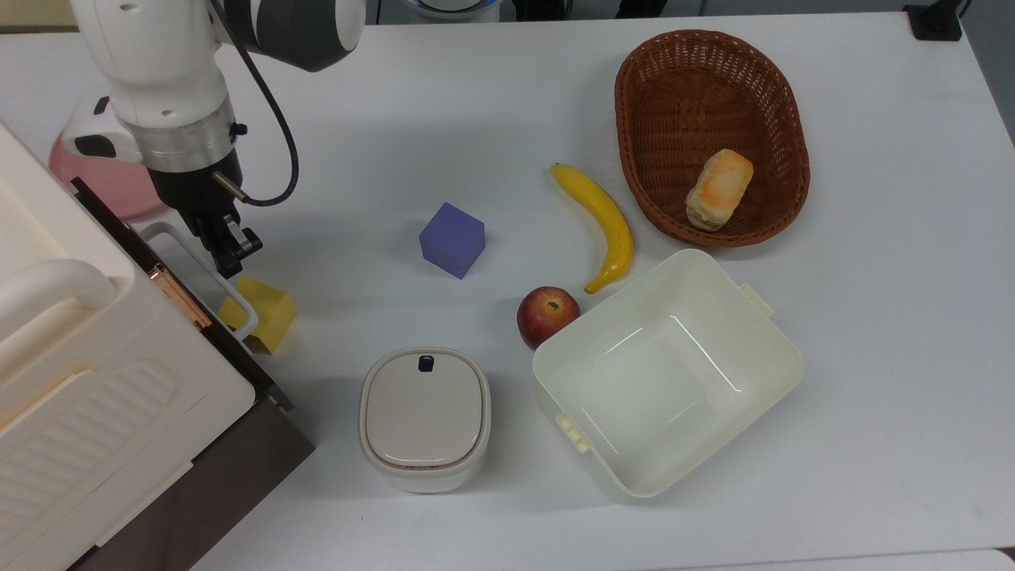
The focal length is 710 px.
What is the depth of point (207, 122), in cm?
55.3
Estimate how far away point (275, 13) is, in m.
0.527
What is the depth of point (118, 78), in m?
0.500
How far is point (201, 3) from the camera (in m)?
0.504
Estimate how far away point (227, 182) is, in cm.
61.8
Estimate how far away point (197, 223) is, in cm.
65.2
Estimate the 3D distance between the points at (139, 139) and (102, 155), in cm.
4.9
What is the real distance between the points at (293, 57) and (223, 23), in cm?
5.6
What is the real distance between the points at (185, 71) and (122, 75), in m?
0.041
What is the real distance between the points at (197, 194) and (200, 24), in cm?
15.5
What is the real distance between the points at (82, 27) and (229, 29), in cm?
10.4
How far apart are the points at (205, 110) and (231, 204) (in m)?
0.111
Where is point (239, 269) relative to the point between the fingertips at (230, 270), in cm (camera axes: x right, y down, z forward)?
1.4, -0.1, -1.1
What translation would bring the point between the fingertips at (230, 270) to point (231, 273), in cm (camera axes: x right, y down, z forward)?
0.9, 0.4, -1.8
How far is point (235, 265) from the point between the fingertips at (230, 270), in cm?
2.3
